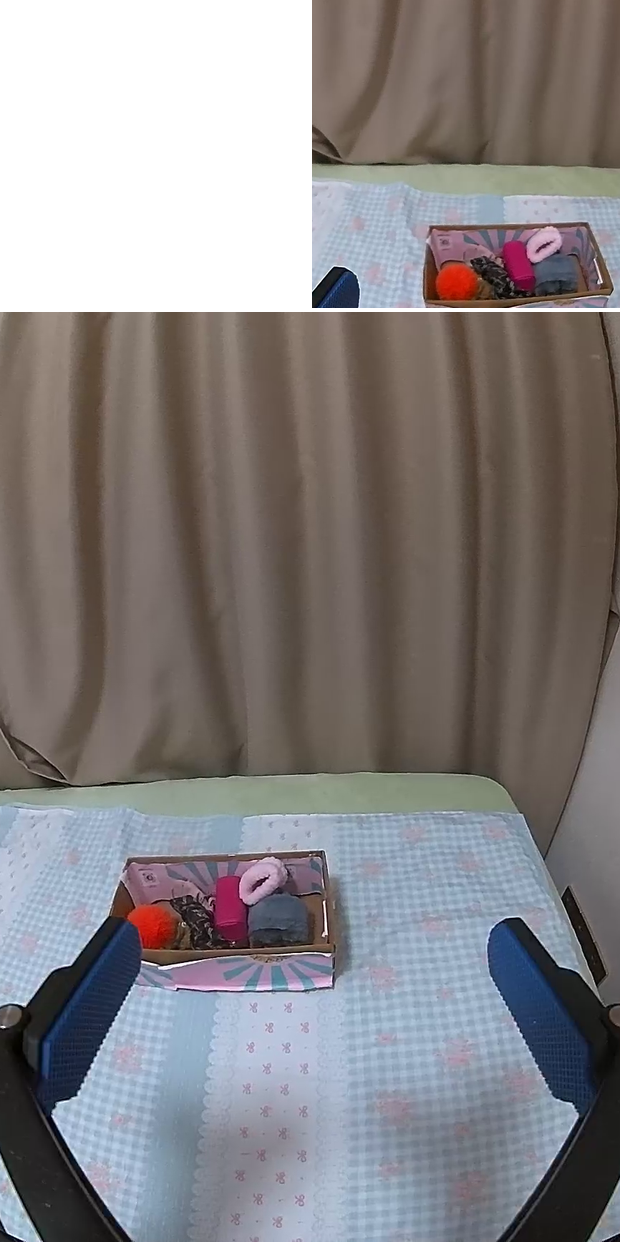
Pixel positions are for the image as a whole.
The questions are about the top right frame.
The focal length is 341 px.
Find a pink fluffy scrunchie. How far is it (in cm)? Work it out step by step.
Position in the image: (544, 244)
Edge pixels: (527, 253), (560, 232)
Size in the image = √((560 − 527)² + (253 − 232)²) = 39 px
Actual size ≈ 7.1 cm
Distance = focal length × actual size / size in the image = 341 × 7.1 / 39 = 62.1 cm
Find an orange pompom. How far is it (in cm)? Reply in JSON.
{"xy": [456, 282], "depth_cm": 53.5}
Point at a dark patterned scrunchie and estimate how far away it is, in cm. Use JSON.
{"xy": [494, 273], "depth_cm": 58.5}
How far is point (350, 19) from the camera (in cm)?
68.4
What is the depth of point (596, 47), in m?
0.805
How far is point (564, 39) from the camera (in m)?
0.814
